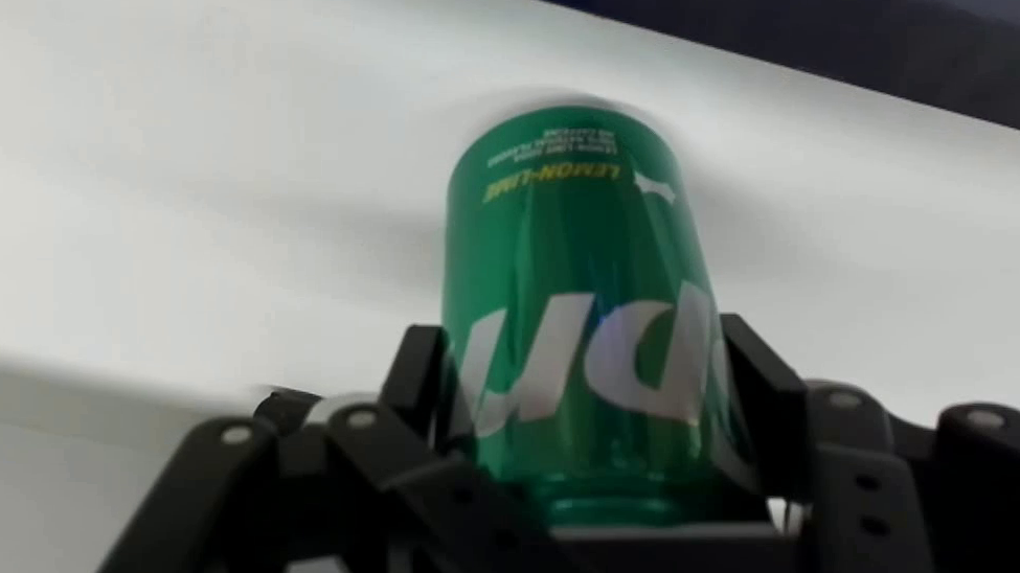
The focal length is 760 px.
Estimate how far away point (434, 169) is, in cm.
20.8
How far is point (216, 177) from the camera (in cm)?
22.2
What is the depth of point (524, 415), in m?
0.127
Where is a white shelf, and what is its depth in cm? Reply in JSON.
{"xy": [223, 192], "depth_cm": 22.8}
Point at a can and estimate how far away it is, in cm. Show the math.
Pixel: (569, 234)
Edges: (447, 356), (712, 296)
Span in pixels = √((712 − 447)² + (356 − 296)²) = 272 px
Actual span ≈ 5.2 cm
Distance = focal length × actual span ÷ span in pixels = 760 × 5.2 ÷ 272 = 14.5 cm
